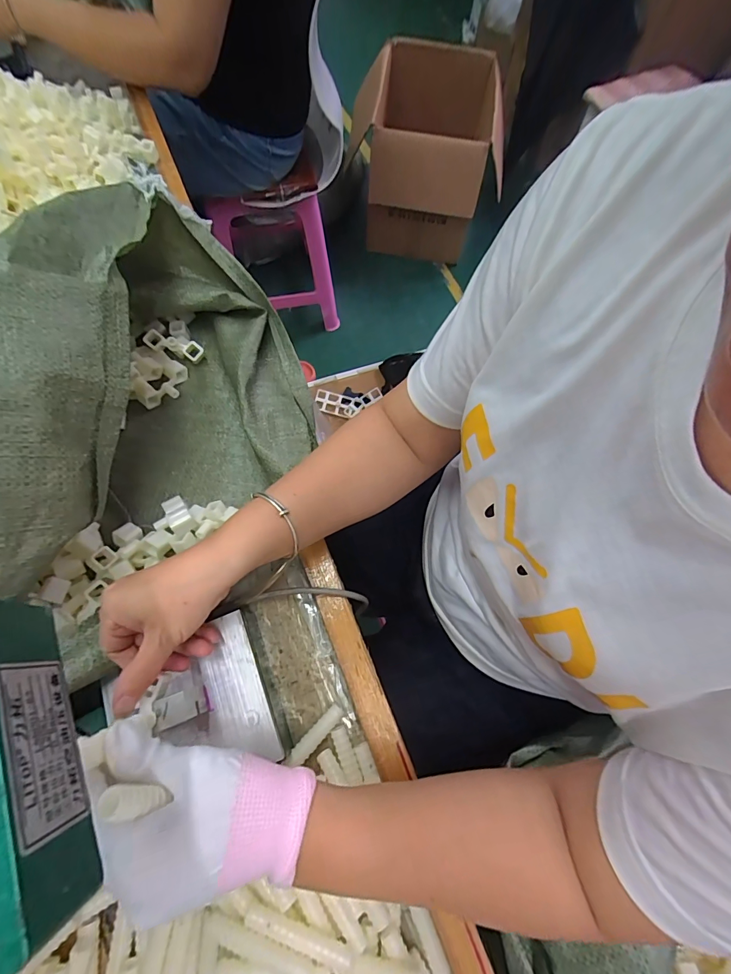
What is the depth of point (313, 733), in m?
0.354
